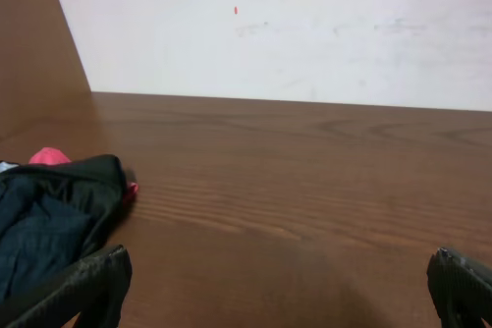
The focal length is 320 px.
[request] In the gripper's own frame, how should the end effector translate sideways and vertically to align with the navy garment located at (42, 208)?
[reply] left 245 mm / down 123 mm
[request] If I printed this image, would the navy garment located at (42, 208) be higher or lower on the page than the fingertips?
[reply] higher
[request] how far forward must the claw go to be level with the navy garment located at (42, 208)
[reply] 193 mm
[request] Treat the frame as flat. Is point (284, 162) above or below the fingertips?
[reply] above
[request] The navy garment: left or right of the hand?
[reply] left
